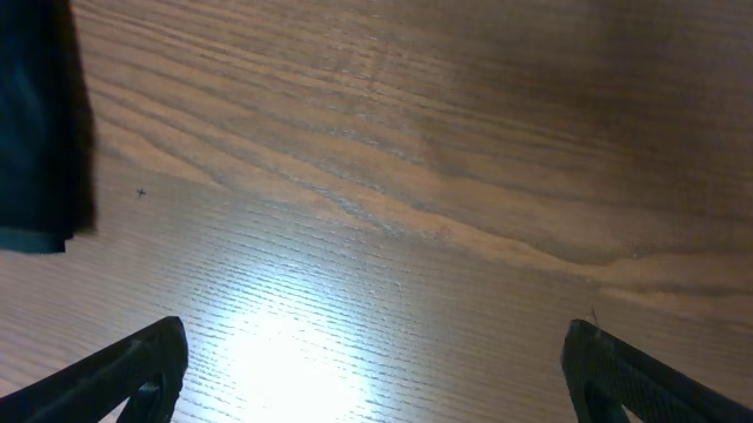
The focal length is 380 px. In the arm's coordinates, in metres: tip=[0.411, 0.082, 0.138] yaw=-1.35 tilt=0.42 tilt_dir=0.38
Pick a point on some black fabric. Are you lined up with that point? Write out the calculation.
Black fabric: pixel (40, 163)
Spot straight below the gripper: (390, 261)
Gap right in the picture ≈ -0.228 m
Gap up in the picture ≈ 0.062 m
Picture right, in the arm's axes = (cos(yaw), sin(yaw)) = (cos(-1.35), sin(-1.35)) = (0.219, -0.976)
Picture up, in the arm's axes = (-sin(yaw), cos(yaw)) = (0.976, 0.219)
Move = gap right × picture right + gap up × picture up = -0.228 × (0.219, -0.976) + 0.062 × (0.976, 0.219) = (0.011, 0.236) m
Target = tip + move = (0.411, 0.082) + (0.011, 0.236) = (0.422, 0.318) m
Distance to move = √(0.011² + 0.236²) = 0.236 m
Lined up (within 0.02 m)? 0.236 ≥ 0.02, so no
